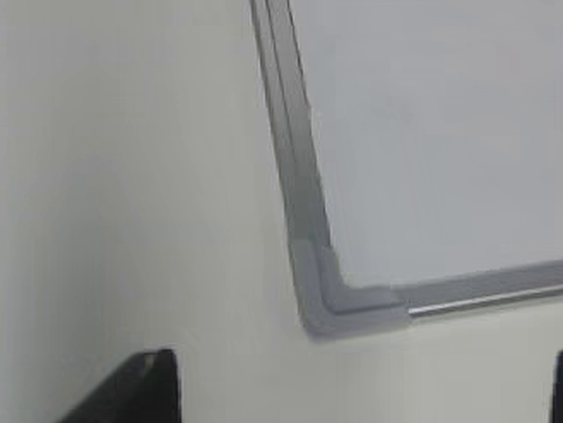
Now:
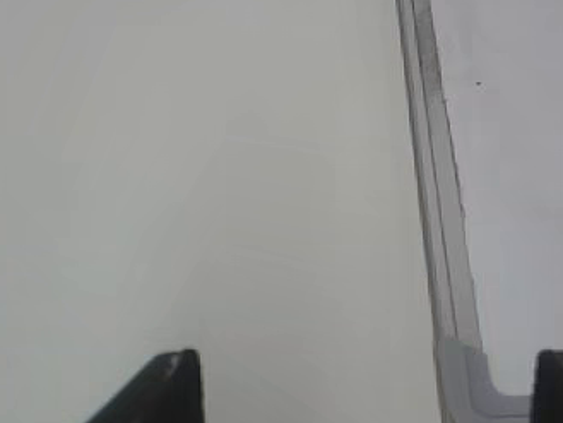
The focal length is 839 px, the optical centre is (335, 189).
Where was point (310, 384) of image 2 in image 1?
[176, 296]
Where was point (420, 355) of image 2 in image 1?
[275, 256]
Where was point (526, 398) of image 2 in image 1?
[371, 289]
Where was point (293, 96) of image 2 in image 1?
out of view
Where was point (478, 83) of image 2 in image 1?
out of view
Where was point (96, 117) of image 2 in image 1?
out of view
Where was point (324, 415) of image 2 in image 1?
[192, 325]
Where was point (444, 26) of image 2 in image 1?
out of view
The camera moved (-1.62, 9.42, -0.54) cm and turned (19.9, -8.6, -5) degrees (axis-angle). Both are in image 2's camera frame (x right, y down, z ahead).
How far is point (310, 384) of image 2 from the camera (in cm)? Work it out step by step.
Same point in image 1: (176, 296)
Lens distortion: small
Without the rotation = (176, 296) rotated by (-19.9, 8.6, 5) degrees = (272, 604)
Parallax in y = 604 - 384 = 220 px
Pixels from centre = 604 - 189 = 415 px
Depth = (focal length · move down - pixels from centre · move ahead) / parallax = (839 · 9.42 - 415 · (-0.54)) / 220 = (7903.38 - (-224.1)) / 220 = 8127.48 / 220 = 36.9 cm
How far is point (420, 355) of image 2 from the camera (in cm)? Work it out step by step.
Same point in image 1: (275, 256)
Lens distortion: small
Without the rotation = (275, 256) rotated by (-19.9, 8.6, 5) degrees = (383, 570)
Parallax in y = 570 - 355 = 215 px
Pixels from centre = 570 - 189 = 381 px
Depth = (focal length · move down - pixels from centre · move ahead) / parallax = (839 · 9.42 - 381 · (-0.54)) / 215 = (7903.38 - (-205.74)) / 215 = 8109.12 / 215 = 37.7 cm
